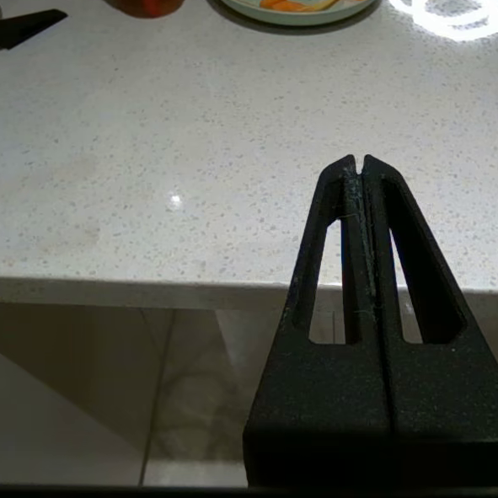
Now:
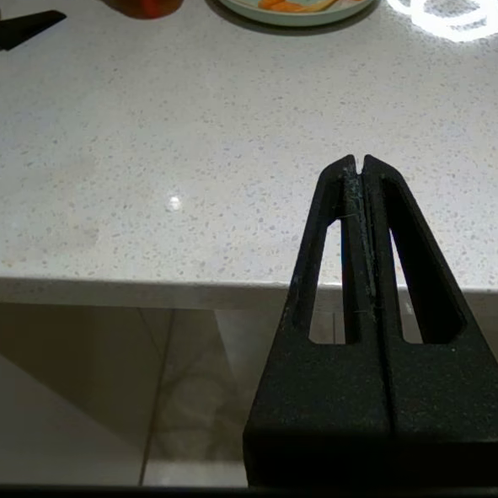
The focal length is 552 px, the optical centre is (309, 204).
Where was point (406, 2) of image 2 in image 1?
[407, 2]
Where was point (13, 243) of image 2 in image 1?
[13, 243]
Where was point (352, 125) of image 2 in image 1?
[354, 125]
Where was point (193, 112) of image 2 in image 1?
[194, 111]
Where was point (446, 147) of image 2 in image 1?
[447, 146]
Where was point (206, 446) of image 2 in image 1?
[206, 445]
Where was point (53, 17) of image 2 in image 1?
[54, 16]
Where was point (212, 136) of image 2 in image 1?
[213, 136]
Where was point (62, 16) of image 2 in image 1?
[63, 15]
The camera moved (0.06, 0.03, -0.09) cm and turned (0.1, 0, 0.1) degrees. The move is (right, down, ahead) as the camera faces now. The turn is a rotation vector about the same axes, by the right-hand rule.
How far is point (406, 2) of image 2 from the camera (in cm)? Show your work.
Same point in image 1: (407, 2)
Lens distortion: small
With the camera's turn undone = (407, 2) rotated by (-0.1, 0, -0.1) degrees = (407, 3)
Shift in x = 407 - 406 = 1 px, too small to triangulate
Estimated depth ~ 59.6 cm
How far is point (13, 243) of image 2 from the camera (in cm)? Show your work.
Same point in image 1: (13, 243)
Lens distortion: small
With the camera's turn undone = (13, 243) rotated by (-0.1, 0, -0.1) degrees = (13, 244)
Shift in y = 244 - 243 = 1 px, too small to triangulate
Estimated depth ~ 38.3 cm
